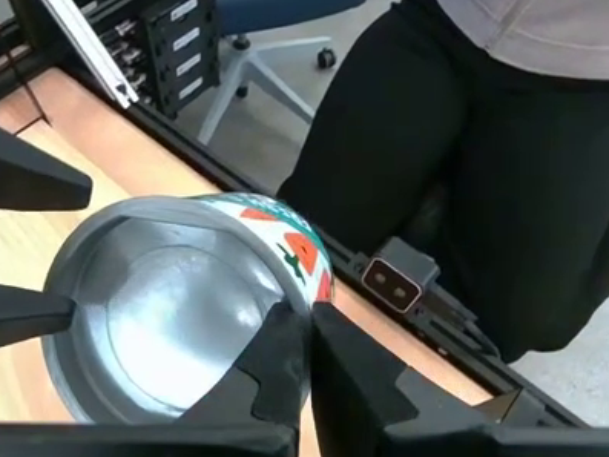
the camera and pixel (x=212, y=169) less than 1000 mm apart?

Yes.

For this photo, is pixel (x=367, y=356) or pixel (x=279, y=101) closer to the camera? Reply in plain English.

Weighing pixel (x=367, y=356) against pixel (x=279, y=101) for camera distance, the nearer is pixel (x=367, y=356).

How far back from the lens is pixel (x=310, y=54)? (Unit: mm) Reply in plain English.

Seen from the camera, pixel (x=310, y=54) lies at a depth of 1775 mm.

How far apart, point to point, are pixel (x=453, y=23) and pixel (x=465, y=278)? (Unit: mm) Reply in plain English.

Pixel (x=453, y=23) and pixel (x=465, y=278) are 356 mm apart.

